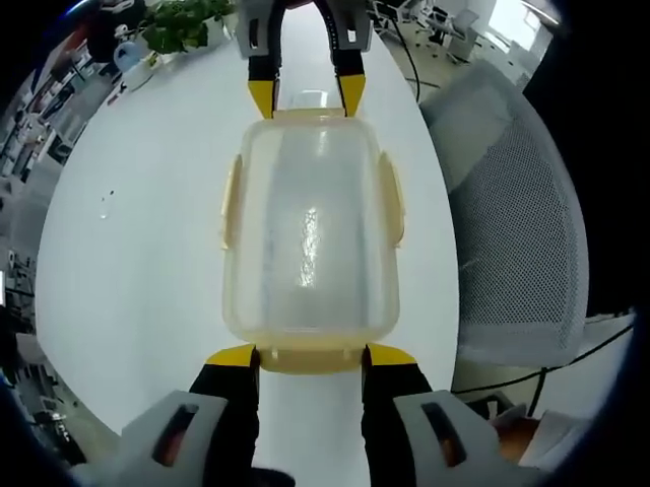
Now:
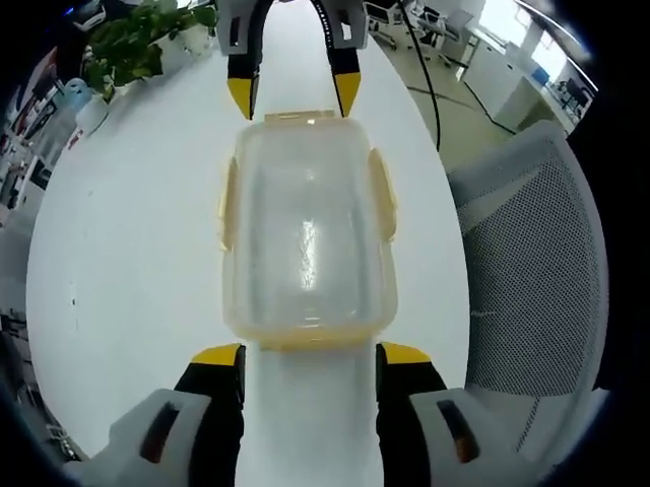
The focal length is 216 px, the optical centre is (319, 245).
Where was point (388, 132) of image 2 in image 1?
[377, 80]
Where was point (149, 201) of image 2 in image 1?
[207, 111]
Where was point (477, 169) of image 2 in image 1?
[439, 97]
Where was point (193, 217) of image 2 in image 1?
[245, 114]
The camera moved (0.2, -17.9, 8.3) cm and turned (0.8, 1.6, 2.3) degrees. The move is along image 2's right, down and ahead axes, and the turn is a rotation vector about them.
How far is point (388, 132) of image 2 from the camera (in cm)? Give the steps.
In image 1: (377, 80)
Lens distortion: too large to triangulate
Depth by eye ≈ 25.4 cm
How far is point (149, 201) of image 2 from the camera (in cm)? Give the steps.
In image 1: (207, 111)
Lens distortion: too large to triangulate
Depth by eye ≈ 22.0 cm
